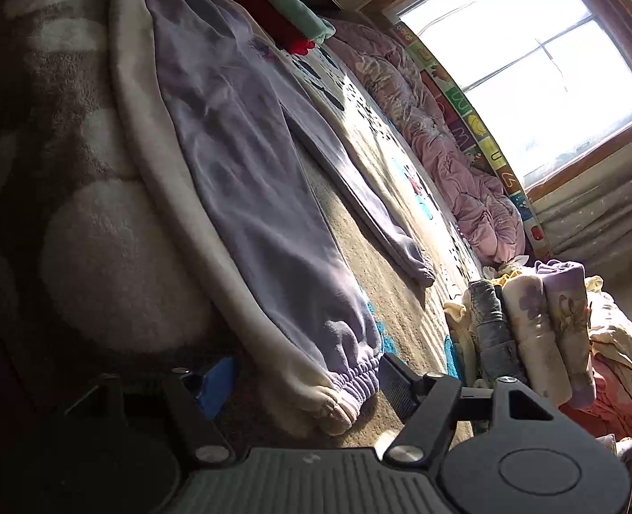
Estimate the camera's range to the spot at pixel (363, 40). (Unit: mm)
~1492 mm
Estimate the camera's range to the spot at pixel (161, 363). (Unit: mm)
~128 mm
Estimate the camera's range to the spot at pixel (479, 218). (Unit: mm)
~1410 mm
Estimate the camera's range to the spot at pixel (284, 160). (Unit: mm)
~274 mm
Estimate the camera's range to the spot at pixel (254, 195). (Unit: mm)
~222 mm
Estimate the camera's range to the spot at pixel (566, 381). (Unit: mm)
~348 mm
